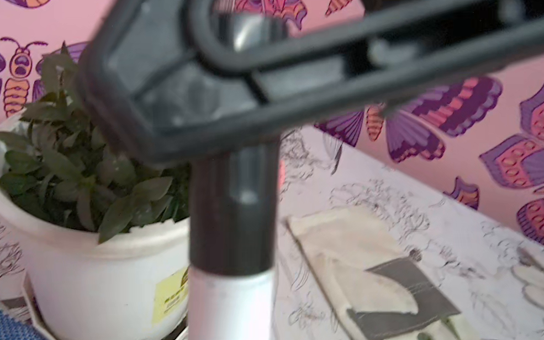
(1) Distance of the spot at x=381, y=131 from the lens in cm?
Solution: 67.4
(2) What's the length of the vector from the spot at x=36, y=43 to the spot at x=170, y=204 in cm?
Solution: 40.1
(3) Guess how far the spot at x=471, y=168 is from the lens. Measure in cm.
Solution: 62.1
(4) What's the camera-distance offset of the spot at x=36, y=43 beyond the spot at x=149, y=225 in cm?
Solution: 27.5
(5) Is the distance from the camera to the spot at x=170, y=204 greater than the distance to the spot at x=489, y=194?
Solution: no
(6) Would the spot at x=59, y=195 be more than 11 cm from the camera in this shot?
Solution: yes
